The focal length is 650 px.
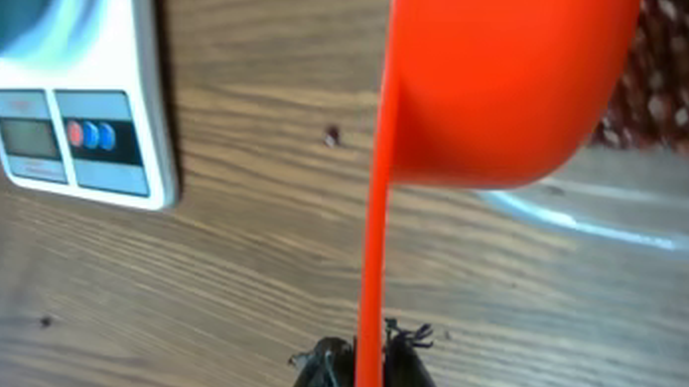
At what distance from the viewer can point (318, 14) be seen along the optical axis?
10.17 inches

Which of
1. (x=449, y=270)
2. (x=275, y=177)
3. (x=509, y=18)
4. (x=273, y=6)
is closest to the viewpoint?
(x=509, y=18)

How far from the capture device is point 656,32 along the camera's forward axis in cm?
15.4

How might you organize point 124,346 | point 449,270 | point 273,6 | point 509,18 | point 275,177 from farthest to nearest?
1. point 124,346
2. point 275,177
3. point 273,6
4. point 449,270
5. point 509,18

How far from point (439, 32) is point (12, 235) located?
442 millimetres

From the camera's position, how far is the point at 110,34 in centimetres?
30.6

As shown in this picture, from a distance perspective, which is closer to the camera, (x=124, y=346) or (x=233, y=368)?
(x=233, y=368)

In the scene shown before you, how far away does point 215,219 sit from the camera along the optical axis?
0.33 meters

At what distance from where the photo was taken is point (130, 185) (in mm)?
334

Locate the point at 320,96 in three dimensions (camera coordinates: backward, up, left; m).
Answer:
(-0.267, 0.041, 0.010)

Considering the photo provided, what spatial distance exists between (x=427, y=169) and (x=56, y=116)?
30.0cm

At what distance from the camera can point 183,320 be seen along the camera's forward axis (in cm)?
35.9

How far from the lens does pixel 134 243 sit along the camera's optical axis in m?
0.37

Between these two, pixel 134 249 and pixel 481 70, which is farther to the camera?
pixel 134 249

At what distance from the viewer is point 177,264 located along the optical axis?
351 millimetres

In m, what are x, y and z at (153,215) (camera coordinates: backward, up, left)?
(-0.355, -0.011, 0.102)

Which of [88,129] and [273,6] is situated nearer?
[273,6]

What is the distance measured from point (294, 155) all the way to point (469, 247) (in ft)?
0.29

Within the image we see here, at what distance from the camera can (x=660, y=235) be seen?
197 mm

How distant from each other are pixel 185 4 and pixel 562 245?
20.3cm

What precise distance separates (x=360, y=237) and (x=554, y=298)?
8.3 centimetres

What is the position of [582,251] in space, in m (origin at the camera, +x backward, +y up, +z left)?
(-0.214, -0.019, -0.080)

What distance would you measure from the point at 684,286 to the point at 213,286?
0.22 metres
